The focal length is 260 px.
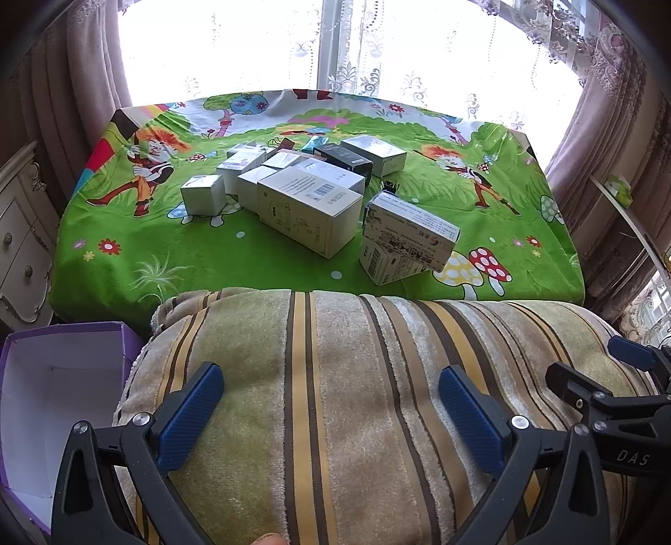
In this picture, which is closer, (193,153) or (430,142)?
(193,153)

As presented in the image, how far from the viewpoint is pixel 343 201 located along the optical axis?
0.224 m

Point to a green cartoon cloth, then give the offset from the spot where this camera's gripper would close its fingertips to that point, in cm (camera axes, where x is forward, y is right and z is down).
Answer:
(252, 260), offset (10.9, -7.5, -6.3)

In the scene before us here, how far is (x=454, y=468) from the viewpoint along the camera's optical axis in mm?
74

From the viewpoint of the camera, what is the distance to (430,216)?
0.186 m

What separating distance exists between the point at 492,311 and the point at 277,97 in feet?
2.270

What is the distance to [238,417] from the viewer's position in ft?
0.304

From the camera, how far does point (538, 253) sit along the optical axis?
0.971ft

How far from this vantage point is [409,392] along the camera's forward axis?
0.343ft

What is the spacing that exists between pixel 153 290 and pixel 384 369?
0.724 feet

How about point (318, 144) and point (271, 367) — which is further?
point (318, 144)

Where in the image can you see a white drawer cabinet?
(21, 235)

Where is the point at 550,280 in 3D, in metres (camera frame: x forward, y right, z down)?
(0.265, 0.309, -0.013)

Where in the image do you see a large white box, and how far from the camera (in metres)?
[308,212], 0.220 metres

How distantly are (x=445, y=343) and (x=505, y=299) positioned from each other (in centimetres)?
17.4

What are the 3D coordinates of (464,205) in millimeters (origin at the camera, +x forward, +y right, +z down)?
(342, 203, -128)

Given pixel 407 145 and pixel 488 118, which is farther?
pixel 488 118

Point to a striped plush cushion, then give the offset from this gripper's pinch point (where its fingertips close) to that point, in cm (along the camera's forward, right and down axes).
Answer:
[336, 377], offset (-2.3, 0.3, 0.3)

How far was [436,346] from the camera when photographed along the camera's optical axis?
0.410 ft

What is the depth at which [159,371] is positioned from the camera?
10.4 cm

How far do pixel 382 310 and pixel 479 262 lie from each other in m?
0.197
